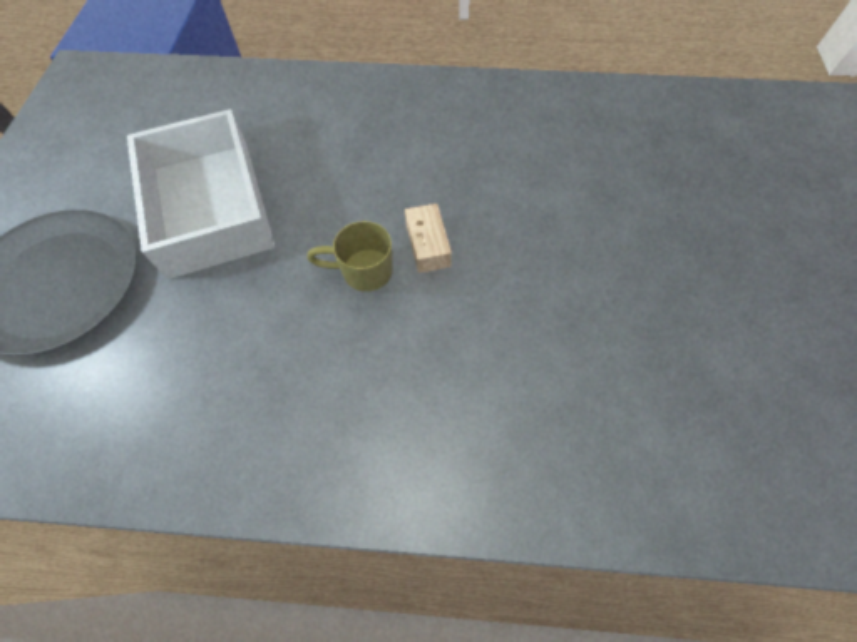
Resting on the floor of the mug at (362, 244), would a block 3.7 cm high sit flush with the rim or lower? Yes
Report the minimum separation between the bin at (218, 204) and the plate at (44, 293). 2.6 cm
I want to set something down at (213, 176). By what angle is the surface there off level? 0°
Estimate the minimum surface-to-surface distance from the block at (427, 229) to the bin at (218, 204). 18.3 cm
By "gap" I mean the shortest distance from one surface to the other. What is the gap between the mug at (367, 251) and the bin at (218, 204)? 6.8 cm
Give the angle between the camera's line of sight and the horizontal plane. 63°
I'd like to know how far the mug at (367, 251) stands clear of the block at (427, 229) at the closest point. 3.0 cm
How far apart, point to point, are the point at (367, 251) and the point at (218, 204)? 23.4 cm
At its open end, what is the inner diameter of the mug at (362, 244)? 6.8 cm
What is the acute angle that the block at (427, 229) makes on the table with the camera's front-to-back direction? 11°
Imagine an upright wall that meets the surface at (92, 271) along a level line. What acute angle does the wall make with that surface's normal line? 0°
